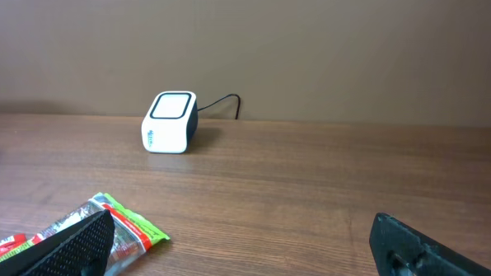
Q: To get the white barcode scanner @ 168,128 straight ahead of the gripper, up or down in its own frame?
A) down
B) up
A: A
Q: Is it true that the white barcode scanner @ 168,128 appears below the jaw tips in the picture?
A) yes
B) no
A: B
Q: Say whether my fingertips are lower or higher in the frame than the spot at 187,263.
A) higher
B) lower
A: A
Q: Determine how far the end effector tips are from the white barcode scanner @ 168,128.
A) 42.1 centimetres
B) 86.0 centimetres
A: A
